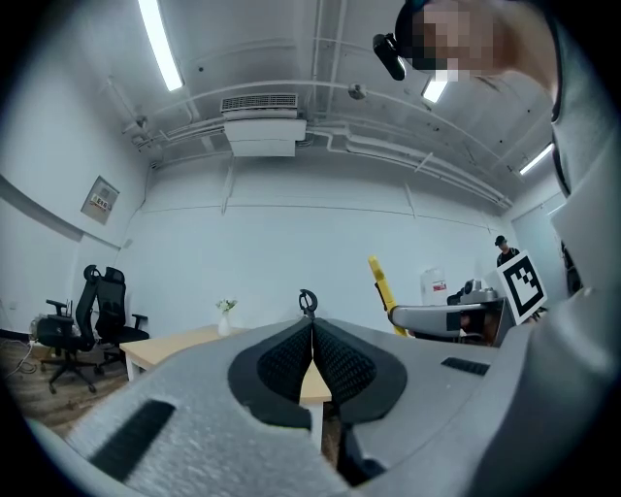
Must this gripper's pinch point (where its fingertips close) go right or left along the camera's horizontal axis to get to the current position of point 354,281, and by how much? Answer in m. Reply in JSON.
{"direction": "right", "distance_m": 0.478}

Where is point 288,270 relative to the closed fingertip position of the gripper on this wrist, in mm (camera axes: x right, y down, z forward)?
(-226, 211, 1399)

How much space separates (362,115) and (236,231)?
2.37 metres

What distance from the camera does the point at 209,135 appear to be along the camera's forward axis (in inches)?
63.55

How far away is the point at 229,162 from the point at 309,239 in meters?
1.75

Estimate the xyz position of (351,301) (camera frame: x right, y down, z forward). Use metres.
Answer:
(0.440, 0.588, 1.438)

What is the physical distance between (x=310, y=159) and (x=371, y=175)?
987 millimetres

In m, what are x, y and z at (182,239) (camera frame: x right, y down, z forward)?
(-1.628, -0.076, 1.539)

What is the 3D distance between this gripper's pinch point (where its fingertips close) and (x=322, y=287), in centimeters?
142.1

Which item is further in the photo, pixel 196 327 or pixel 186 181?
pixel 186 181

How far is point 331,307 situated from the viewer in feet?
4.62

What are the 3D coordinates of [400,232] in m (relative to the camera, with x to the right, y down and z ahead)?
(1.204, -0.169, 1.759)

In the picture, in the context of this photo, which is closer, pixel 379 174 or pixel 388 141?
pixel 388 141

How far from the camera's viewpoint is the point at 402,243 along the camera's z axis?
170.8 centimetres

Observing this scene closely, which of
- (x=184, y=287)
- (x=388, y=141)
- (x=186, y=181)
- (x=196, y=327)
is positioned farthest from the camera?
(x=186, y=181)

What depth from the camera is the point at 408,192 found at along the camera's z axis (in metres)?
2.00

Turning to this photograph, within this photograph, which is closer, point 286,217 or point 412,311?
point 412,311

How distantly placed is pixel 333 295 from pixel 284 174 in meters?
1.73

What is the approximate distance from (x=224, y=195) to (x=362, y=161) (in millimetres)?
2185

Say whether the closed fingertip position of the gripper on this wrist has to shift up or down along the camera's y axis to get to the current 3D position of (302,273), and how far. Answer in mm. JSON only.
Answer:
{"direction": "down", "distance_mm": 241}

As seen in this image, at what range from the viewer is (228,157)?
2.00 metres

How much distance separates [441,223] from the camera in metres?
1.88

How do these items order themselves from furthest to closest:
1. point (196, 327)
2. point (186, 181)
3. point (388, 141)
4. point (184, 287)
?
1. point (186, 181)
2. point (388, 141)
3. point (184, 287)
4. point (196, 327)

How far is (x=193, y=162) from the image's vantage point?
1.95 meters

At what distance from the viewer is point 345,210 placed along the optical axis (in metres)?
1.81

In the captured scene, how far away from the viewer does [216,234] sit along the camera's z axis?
5.225 feet

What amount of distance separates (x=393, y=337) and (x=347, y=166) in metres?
2.47
